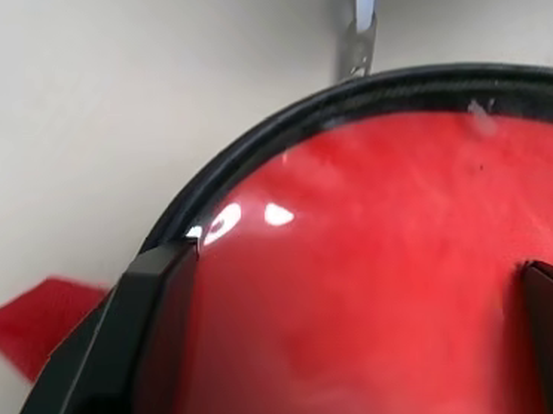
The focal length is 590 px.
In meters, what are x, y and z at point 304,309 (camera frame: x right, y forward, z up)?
(0.006, 0.126, -0.022)

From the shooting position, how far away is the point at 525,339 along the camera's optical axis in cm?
12.1

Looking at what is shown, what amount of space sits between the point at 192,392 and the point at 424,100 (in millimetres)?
86

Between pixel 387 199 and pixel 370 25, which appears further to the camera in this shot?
pixel 370 25

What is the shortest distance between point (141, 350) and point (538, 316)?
8.0 cm

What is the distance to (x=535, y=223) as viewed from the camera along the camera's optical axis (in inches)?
5.24

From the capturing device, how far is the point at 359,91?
0.142 meters

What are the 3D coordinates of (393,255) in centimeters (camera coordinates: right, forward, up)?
(2.6, 13.0, -1.1)

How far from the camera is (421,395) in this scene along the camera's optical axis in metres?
0.117

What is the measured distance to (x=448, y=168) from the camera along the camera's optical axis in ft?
0.453

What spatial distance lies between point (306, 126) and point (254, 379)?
0.193 ft

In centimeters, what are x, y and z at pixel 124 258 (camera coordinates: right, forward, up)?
(-4.0, 15.7, -1.4)

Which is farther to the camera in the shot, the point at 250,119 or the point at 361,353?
the point at 250,119

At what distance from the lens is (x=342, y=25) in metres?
0.193

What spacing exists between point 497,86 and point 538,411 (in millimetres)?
76

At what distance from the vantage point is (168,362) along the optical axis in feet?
0.341

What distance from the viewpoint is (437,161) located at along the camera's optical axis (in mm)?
139

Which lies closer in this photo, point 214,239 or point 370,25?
point 214,239

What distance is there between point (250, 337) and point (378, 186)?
0.150ft

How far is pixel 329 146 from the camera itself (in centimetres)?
13.9
